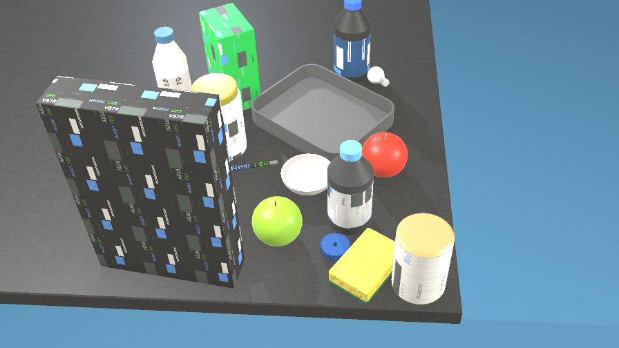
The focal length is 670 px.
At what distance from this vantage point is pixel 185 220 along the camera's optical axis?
852 mm

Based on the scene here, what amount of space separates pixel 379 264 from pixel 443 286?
0.297ft

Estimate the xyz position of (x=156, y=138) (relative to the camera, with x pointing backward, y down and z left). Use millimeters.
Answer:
(-757, -40, 172)

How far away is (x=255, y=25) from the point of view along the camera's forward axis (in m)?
1.409

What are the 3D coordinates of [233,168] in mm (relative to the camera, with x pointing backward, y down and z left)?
(-1100, -8, 124)

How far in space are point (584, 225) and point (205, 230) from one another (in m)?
1.499

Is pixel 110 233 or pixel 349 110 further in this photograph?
pixel 349 110

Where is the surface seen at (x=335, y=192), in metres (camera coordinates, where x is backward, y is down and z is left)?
(-0.949, 0.027, -0.037)

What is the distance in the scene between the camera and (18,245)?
1004 mm

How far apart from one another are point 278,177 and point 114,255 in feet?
0.944

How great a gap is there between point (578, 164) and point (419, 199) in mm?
1346

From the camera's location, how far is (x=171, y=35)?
1076 millimetres

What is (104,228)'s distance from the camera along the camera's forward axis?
902 mm

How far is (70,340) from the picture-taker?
1781 millimetres

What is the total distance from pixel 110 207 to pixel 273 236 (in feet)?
0.744

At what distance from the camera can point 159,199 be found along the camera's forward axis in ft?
2.732

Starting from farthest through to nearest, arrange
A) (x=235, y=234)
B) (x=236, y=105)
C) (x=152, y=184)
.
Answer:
(x=236, y=105) > (x=235, y=234) > (x=152, y=184)

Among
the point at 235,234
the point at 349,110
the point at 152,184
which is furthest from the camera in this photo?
the point at 349,110

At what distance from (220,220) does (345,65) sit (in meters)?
0.504

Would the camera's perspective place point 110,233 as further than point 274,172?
No

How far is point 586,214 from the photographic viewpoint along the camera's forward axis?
80.38 inches

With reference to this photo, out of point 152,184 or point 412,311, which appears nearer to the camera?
point 152,184

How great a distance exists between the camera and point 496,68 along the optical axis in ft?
8.438
